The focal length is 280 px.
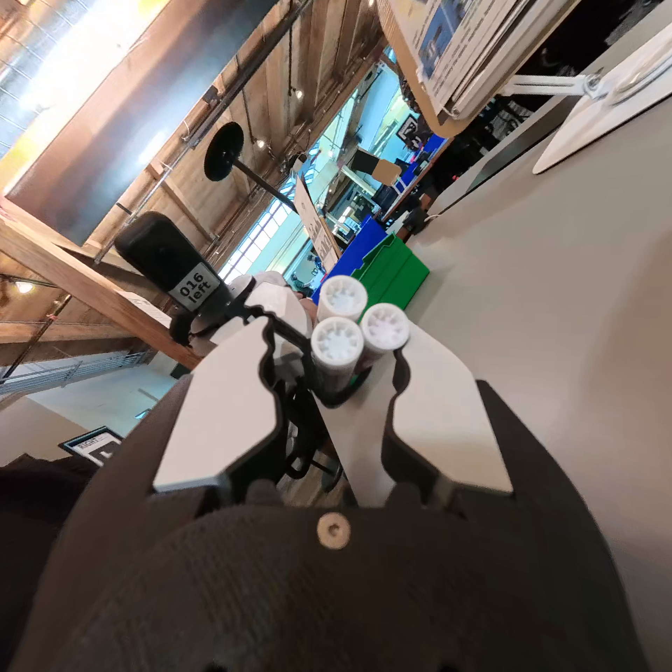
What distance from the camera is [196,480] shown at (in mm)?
62

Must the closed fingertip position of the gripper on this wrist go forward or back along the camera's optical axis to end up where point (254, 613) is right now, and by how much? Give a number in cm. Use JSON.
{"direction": "back", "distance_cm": 10.5}

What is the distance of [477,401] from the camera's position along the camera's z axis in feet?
0.28

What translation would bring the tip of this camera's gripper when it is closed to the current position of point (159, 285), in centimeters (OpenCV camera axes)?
(-14.6, -3.5, 8.8)

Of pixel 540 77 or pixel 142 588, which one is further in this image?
pixel 540 77

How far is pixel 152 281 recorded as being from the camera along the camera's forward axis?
228 millimetres

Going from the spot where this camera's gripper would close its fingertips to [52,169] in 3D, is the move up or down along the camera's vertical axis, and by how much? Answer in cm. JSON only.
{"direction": "up", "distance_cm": 116.0}

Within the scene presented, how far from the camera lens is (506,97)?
1.57 m

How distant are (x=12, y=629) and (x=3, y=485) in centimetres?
14.9

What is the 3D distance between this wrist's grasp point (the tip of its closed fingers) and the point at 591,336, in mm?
164

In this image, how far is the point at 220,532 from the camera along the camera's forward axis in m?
0.05

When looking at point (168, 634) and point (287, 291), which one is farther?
point (287, 291)

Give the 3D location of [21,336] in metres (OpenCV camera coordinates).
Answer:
(-3.433, 0.006, 3.078)

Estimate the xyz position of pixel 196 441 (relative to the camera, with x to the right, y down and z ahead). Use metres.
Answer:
(-0.035, 0.026, 0.070)

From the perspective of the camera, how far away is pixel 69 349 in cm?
407.6

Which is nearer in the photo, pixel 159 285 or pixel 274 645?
pixel 274 645

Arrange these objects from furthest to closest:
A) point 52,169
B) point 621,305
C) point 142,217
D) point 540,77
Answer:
point 52,169 > point 540,77 > point 142,217 > point 621,305

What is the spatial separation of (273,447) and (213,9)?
3.24 metres

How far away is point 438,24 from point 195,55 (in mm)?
2662

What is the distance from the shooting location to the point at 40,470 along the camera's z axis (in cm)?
29.3

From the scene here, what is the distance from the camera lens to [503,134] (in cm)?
274.0

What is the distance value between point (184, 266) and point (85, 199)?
263.5 centimetres

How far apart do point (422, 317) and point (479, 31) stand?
322 millimetres

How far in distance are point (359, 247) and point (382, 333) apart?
93.2 centimetres

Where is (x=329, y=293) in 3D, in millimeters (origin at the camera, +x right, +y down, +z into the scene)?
(-3, -17, 113)

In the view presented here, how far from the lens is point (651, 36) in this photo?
351 mm

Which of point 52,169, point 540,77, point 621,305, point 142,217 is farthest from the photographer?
point 52,169
